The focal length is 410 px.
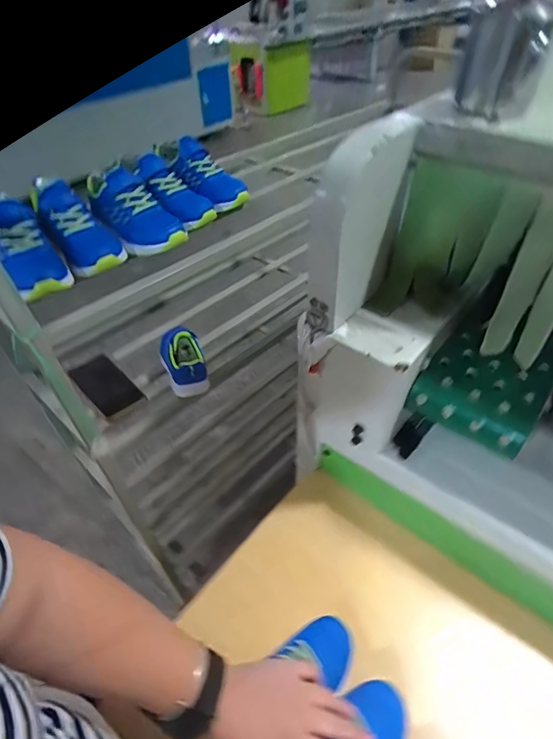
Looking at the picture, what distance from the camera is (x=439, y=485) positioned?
570 mm

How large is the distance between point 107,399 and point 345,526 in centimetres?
53.6

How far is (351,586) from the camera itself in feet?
1.857

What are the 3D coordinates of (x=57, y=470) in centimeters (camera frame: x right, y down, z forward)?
(-95.3, 43.9, 180.3)

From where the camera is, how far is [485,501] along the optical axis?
55.8 centimetres

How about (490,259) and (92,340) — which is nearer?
(490,259)

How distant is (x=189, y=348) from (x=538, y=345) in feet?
1.633

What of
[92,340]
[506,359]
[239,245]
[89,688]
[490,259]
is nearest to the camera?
[89,688]

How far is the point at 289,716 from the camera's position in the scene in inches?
15.30

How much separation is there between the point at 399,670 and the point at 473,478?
271 mm

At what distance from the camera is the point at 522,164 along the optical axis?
16.03 inches

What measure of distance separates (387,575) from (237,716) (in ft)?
0.900

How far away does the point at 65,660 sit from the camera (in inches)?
12.62

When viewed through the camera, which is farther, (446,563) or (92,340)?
(92,340)

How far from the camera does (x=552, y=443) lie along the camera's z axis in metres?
0.459

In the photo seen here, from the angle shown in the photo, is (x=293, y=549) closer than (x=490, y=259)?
No

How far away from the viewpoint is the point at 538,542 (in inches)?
21.24

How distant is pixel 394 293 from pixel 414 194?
0.408ft

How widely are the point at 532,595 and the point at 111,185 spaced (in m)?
0.825

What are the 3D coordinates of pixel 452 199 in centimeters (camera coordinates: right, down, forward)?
(20.0, -19.3, 47.2)

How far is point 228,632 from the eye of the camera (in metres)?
0.545

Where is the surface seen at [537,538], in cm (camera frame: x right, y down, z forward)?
(34.8, 22.6, 54.1)

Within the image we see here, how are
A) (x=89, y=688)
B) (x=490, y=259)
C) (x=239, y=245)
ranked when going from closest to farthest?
(x=89, y=688), (x=490, y=259), (x=239, y=245)
